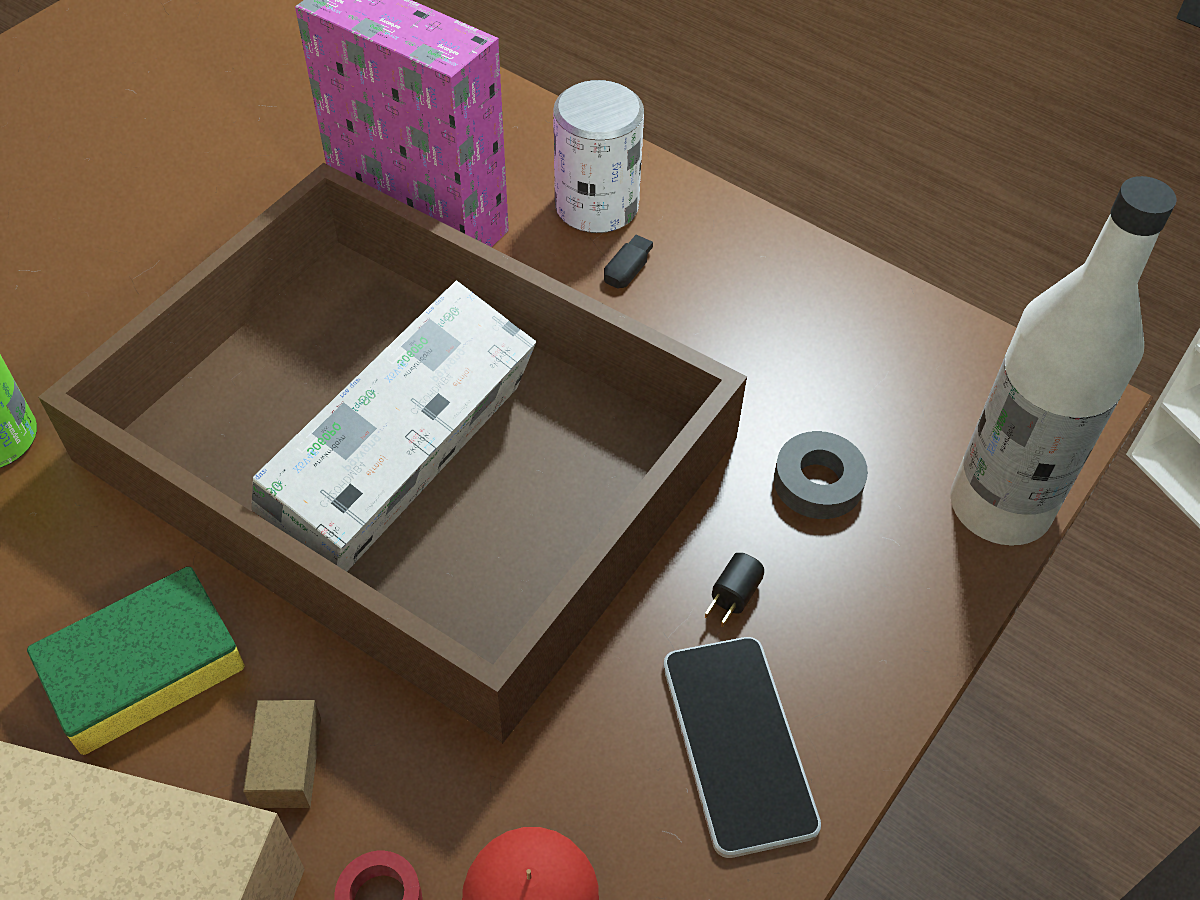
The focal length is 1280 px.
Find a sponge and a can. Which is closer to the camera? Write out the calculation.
Sponge: pixel (134, 660), depth: about 82.3 cm
Can: pixel (597, 155), depth: about 103.8 cm
Comparison: 82.3 < 103.8
Closer to the camera: sponge
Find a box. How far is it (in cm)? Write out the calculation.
Pixel: (393, 428)
Edges: (290, 535), (497, 312)
Apparent span = sqrt((497 - 290)^2 + (535 - 312)^2) = 304 px
Real span: about 22.3 cm
Depth = focal length * real span / apparent span = 1280 * 22.3 / 304 = 93.9 cm
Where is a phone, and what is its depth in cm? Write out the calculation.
Pixel: (740, 748)
Edges: (713, 643), (770, 848)
Apparent span = sqrt((770 - 713)^2 + (848 - 643)^2) = 213 px
Real span: about 14.1 cm
Depth = focal length * real span / apparent span = 1280 * 14.1 / 213 = 84.7 cm
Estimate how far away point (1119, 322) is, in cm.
76.0
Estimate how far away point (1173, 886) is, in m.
1.311
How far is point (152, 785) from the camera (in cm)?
71.2
